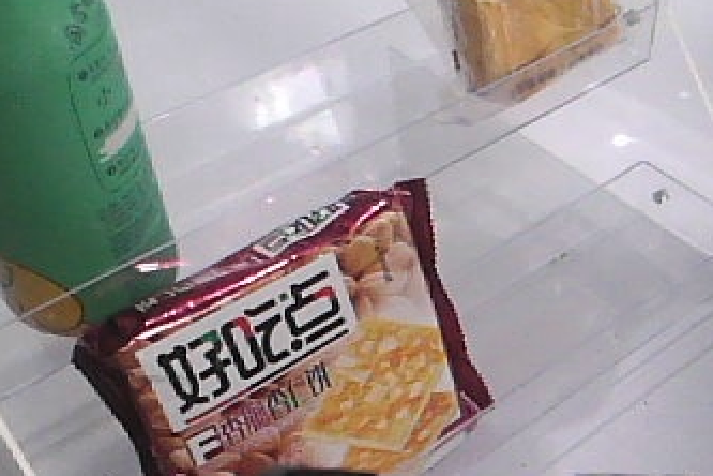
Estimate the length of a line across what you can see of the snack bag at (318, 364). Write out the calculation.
True span ~ 13.5 cm
Opposite edges: (139, 451), (448, 302)
Span in the image = sqrt((448 - 139)**2 + (451 - 302)**2) = 343 px
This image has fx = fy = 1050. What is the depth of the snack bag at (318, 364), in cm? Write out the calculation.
Distance = focal length * true span / span in the image = 1050 * 13.5 / 343 = 41.3 cm
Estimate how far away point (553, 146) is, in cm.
63.7
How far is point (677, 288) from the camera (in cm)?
54.9
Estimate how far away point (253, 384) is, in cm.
38.4
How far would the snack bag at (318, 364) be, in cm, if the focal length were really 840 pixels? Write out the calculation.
Distance = focal length * true span / span in the image = 840 * 13.5 / 343 = 33.1 cm
